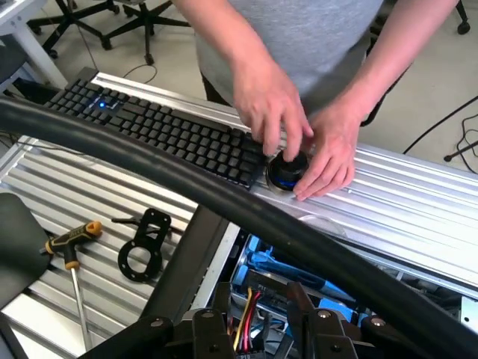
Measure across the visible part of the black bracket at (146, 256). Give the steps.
True size ~ 8.6 cm
Edge pixels: (141, 219), (149, 279)
Size in the image = sqrt((149 - 141)**2 + (279 - 219)**2) = 61 px
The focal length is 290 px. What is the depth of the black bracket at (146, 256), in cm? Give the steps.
Depth = focal length * true size / size in the image = 290 * 8.6 / 61 = 40.9 cm
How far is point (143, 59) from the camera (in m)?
2.02
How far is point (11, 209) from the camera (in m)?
0.49
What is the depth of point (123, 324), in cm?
39.7
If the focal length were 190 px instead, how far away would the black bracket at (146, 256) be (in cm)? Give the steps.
Depth = focal length * true size / size in the image = 190 * 8.6 / 61 = 26.8 cm
